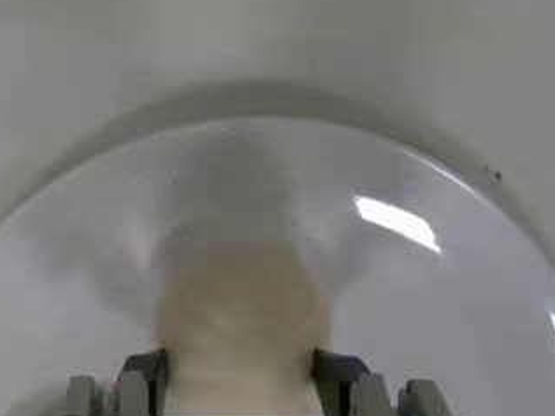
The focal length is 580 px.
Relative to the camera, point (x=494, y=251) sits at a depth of 26.9 cm.
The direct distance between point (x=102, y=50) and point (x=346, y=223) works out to 13.4 cm.
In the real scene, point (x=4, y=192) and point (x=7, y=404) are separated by 9.0 cm, point to point.
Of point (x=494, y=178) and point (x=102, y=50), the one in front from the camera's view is point (x=102, y=50).
